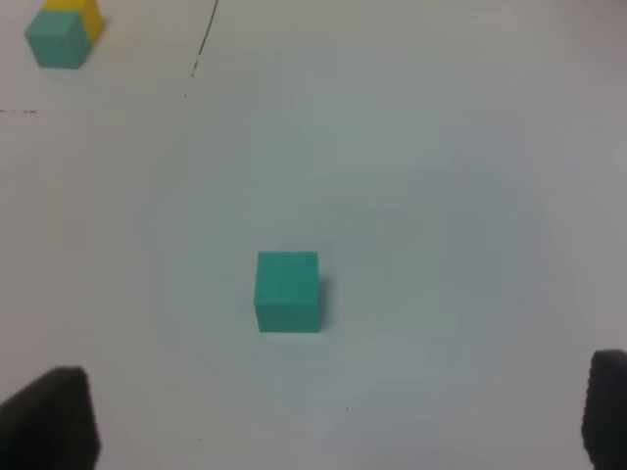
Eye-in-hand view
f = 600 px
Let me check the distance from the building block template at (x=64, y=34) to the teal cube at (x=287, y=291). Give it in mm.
340
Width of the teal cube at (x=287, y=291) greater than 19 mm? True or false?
True.
